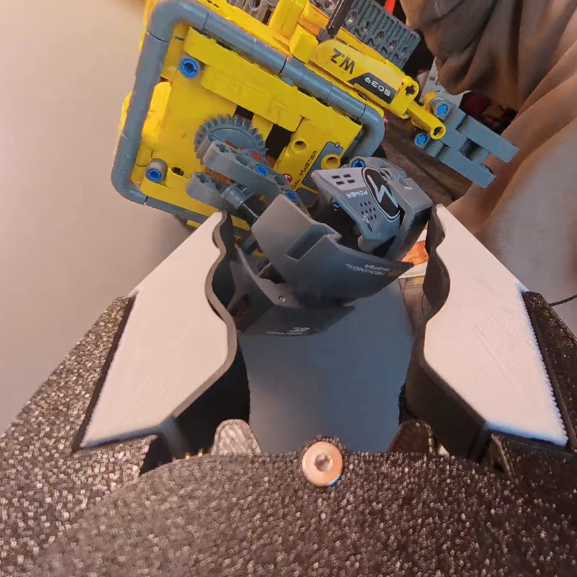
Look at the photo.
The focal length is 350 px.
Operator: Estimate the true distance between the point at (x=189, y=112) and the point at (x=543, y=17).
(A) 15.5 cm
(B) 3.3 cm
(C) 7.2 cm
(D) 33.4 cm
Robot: D
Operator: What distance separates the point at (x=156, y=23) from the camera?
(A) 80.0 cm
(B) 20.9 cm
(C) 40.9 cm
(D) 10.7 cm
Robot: D
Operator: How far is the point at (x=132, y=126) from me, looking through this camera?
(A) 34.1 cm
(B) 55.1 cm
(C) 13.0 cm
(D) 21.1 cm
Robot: C
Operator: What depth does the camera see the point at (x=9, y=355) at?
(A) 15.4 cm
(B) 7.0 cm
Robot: A
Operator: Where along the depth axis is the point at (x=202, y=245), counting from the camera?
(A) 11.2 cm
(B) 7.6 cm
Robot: A
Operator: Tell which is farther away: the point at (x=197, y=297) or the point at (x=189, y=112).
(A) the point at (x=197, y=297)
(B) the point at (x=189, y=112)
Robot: B
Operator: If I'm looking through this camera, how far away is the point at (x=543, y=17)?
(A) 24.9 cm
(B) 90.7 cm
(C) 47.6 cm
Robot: A
